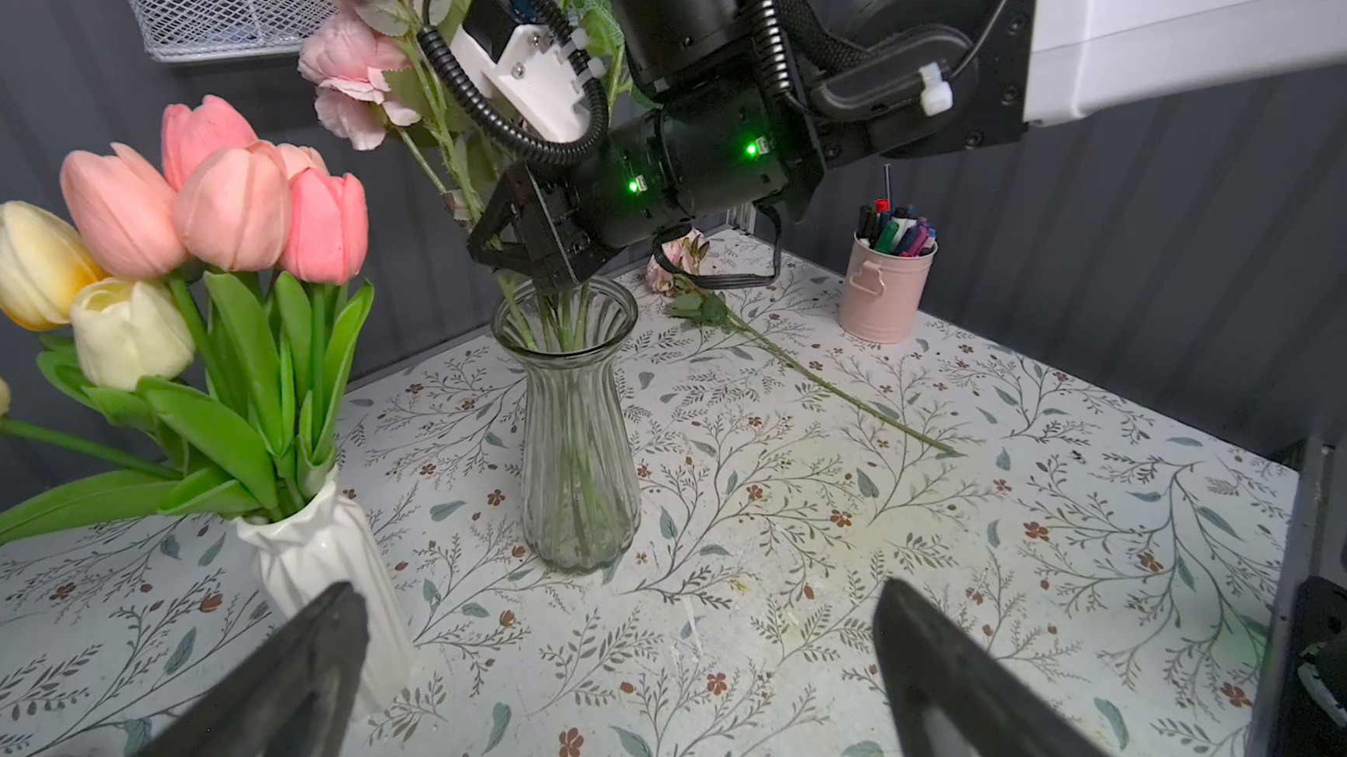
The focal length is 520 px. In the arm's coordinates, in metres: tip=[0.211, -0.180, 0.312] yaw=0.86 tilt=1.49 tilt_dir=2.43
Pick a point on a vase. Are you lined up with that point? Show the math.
Vase: pixel (565, 332)
Where the gripper would land, going straight down: below the image
Gap right in the image ≈ -0.038 m
Gap up in the image ≈ 0.247 m
Image right, in the arm's axes = (cos(yaw), sin(yaw)) = (cos(0.86), sin(0.86)) = (0.652, 0.758)
Image up, in the arm's axes = (-sin(yaw), cos(yaw)) = (-0.758, 0.652)
Move = gap right * image right + gap up * image up = -0.038 * (0.652, 0.758) + 0.247 * (-0.758, 0.652) = (-0.212, 0.132) m
Target = tip + move = (0.211, -0.180) + (-0.212, 0.132) = (-0.001, -0.048) m
Length of the move = sqrt((-0.212)^2 + 0.132^2) = 0.250 m
Lined up (within 0.02 m)? 0.250 >= 0.02, so no
